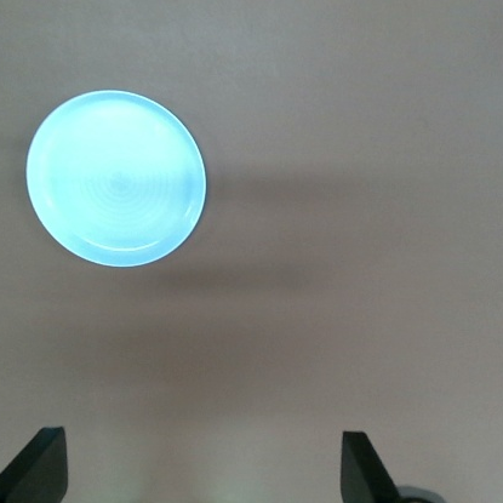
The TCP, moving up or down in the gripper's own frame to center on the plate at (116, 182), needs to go 11.6 cm up.
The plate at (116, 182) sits 39.9 cm from the gripper's fingertips.
